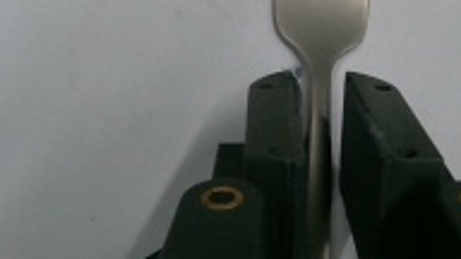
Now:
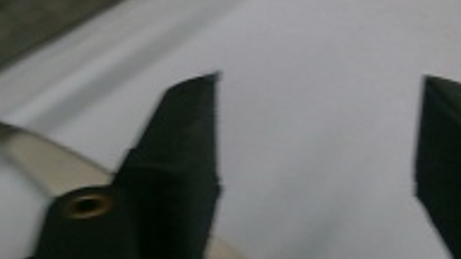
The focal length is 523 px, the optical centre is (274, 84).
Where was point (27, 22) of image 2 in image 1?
out of view
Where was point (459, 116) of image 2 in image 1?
on the gripper
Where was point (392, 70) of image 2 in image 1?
[136, 112]
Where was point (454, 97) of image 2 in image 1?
on the gripper
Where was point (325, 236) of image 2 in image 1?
out of view
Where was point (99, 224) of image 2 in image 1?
on the gripper
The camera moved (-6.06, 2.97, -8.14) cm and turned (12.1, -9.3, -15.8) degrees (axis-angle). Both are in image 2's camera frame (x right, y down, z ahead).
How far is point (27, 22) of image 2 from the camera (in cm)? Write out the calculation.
Same point in image 1: out of view, so can't triangulate
Estimated depth ≈ 17.1 cm
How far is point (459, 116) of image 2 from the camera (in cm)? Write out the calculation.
Same point in image 1: it moves with the camera, so can't triangulate
Estimated depth ≈ 8.4 cm
